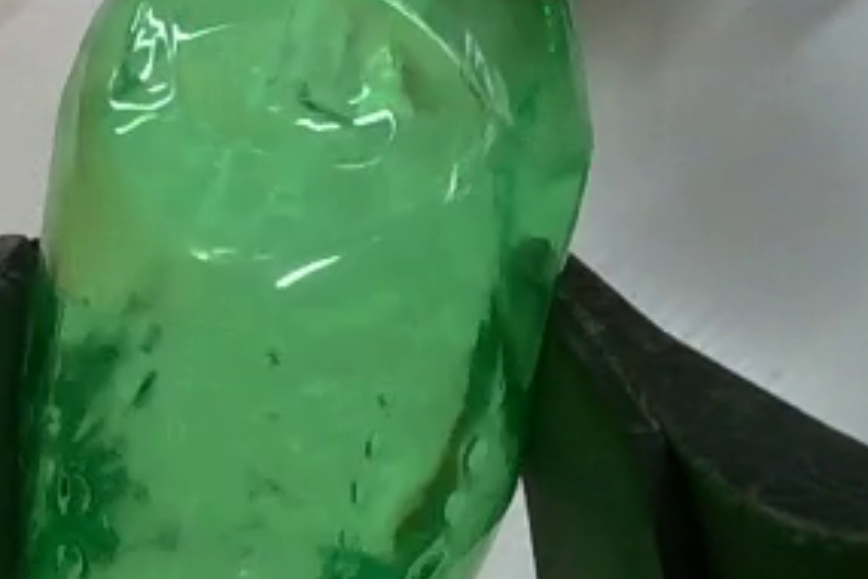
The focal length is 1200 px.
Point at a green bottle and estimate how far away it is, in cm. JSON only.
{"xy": [324, 300], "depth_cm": 10.6}
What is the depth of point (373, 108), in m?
0.11
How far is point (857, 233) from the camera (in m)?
0.34
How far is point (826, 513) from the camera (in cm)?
6.6
